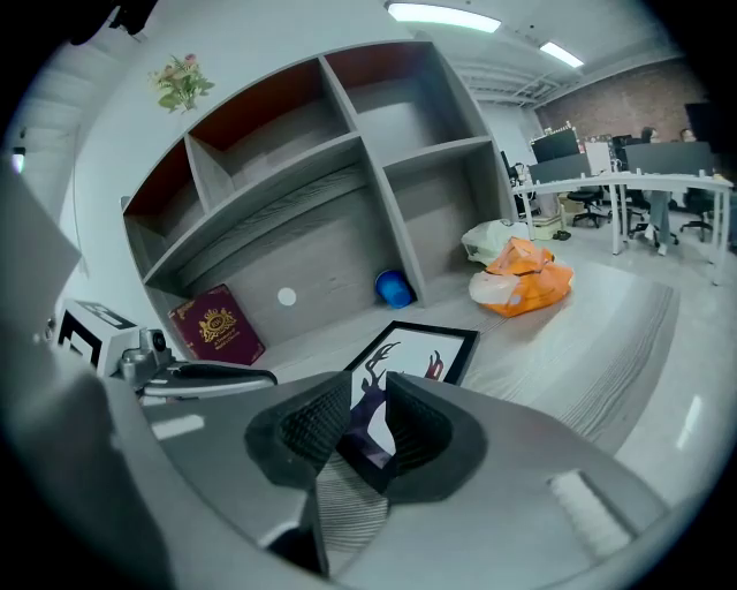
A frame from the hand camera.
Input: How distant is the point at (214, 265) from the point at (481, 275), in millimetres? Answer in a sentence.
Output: Taking depth into account, the point at (481, 275) and the point at (214, 265) are 610 mm apart.
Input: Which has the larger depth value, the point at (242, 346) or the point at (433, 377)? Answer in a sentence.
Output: Out of the point at (242, 346) and the point at (433, 377), the one further from the camera is the point at (242, 346).
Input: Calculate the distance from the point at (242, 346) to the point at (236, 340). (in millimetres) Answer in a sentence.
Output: The point at (242, 346) and the point at (236, 340) are 22 mm apart.
